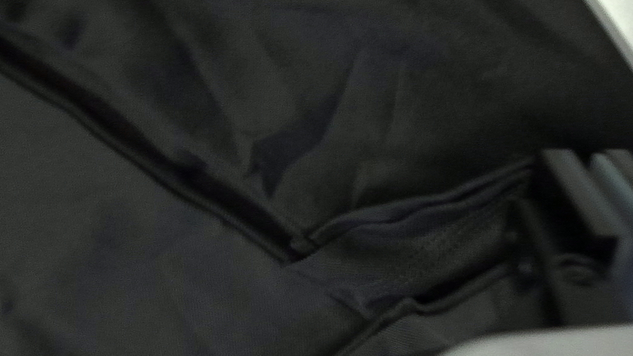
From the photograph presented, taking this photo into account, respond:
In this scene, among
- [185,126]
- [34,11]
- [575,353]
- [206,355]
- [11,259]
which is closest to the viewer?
[575,353]

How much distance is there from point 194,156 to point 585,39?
0.127 metres

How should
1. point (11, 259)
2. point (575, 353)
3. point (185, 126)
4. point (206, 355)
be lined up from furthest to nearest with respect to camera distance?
point (206, 355), point (11, 259), point (185, 126), point (575, 353)

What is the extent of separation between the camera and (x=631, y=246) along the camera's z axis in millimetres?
131

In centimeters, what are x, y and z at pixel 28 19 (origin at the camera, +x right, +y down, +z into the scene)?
(-8.0, -4.4, 17.9)

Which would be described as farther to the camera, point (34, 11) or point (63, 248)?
point (63, 248)

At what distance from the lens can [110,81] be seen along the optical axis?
19.1 cm

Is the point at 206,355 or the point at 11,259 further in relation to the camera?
the point at 206,355

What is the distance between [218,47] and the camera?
19.2 cm

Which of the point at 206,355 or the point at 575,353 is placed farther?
the point at 206,355

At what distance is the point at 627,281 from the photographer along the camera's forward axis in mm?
133

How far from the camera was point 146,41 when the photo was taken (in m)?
0.187

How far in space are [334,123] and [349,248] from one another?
0.145 feet

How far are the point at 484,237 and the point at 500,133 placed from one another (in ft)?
0.122

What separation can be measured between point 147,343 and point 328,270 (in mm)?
75

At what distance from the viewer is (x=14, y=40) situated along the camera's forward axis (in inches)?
7.32

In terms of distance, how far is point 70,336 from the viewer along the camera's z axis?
9.24 inches

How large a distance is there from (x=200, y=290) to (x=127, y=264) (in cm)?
2.7

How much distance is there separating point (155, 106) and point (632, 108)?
151mm

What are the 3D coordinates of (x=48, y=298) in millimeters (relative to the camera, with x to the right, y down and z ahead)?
(-95, 43, 227)

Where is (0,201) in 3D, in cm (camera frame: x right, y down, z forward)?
(-10.5, 0.8, 21.2)

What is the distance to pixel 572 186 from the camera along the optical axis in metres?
0.134

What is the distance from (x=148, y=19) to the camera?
186mm
